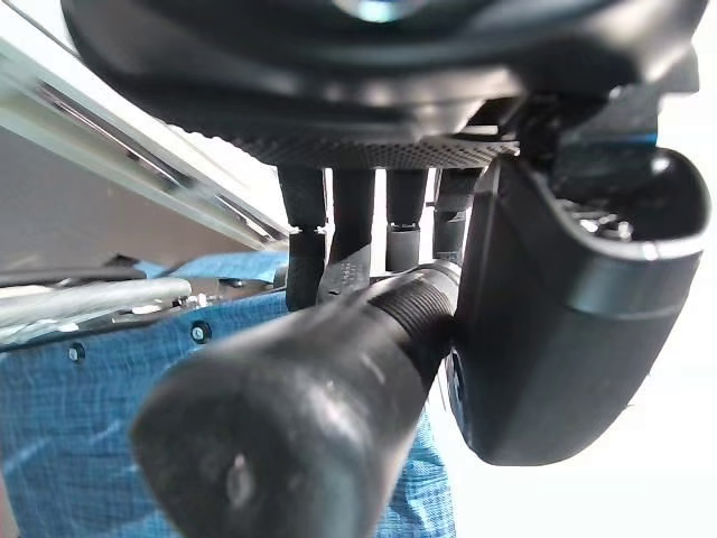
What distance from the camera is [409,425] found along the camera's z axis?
0.065m

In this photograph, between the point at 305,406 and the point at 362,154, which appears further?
the point at 362,154

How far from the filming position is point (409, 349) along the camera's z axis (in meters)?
0.073

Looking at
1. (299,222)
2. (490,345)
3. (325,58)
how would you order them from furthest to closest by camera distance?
(299,222) > (490,345) > (325,58)

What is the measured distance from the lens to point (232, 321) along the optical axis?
22.5 centimetres

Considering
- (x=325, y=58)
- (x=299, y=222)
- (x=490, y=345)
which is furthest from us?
(x=299, y=222)

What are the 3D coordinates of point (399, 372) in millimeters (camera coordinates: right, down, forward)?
(5, 18, 66)

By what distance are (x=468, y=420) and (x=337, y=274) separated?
74 mm

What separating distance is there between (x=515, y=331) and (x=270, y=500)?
0.155 ft

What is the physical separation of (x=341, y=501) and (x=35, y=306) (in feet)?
0.914

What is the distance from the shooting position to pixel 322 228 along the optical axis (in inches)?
5.48

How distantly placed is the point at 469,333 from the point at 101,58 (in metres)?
0.076

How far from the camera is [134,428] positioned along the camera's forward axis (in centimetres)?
5.0

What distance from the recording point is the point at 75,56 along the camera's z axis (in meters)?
0.245

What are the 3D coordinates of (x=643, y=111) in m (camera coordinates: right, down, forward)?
(0.040, -0.025, 0.050)

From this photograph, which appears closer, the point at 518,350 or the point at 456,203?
the point at 518,350

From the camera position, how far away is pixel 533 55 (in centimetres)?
4.3

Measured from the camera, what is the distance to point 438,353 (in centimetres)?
8.2

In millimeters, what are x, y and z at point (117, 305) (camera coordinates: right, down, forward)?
(-174, 17, 229)

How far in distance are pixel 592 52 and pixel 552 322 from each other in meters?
0.037

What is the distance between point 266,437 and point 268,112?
4.9cm

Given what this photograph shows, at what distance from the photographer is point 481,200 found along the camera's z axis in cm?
6.4

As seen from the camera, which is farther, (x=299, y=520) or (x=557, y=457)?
(x=557, y=457)
